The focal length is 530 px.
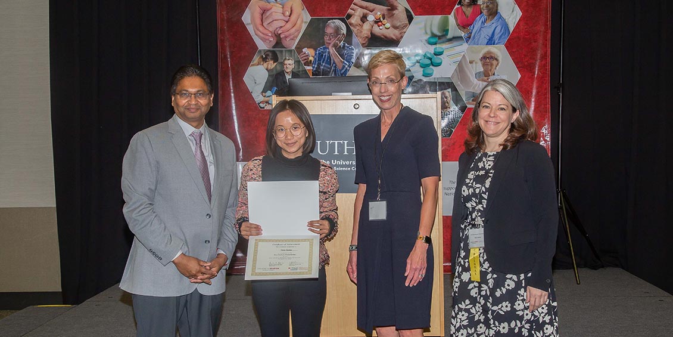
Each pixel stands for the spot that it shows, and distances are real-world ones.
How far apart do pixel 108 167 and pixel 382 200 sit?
3.37 m

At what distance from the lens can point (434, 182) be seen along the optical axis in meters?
2.23

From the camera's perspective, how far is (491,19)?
5.06m

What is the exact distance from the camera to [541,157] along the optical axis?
2.07 metres

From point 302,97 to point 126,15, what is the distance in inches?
114

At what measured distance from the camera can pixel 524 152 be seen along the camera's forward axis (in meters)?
2.10

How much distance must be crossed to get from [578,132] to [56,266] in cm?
513

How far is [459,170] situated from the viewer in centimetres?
238

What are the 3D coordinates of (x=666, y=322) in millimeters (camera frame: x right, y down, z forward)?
(2264, 1057, 3652)

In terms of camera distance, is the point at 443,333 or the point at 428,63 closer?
the point at 443,333

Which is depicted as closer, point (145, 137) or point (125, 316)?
point (145, 137)

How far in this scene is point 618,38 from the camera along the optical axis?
5148 mm

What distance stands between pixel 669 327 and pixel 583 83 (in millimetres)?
2540

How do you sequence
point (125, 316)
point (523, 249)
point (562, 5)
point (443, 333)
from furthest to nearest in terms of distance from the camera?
1. point (562, 5)
2. point (125, 316)
3. point (443, 333)
4. point (523, 249)

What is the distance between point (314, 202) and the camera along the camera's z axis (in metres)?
2.24

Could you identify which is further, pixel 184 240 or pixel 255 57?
pixel 255 57

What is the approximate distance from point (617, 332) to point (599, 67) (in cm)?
279

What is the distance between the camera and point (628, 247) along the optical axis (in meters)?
5.10

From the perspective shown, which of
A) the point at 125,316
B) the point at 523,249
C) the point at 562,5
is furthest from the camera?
the point at 562,5

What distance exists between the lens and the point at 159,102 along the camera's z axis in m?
5.08

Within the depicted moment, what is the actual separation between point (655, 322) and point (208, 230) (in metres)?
3.22

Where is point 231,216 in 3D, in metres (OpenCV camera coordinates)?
(-0.46, 0.21, 2.33)

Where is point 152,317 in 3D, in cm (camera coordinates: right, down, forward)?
(-72, 58, 208)
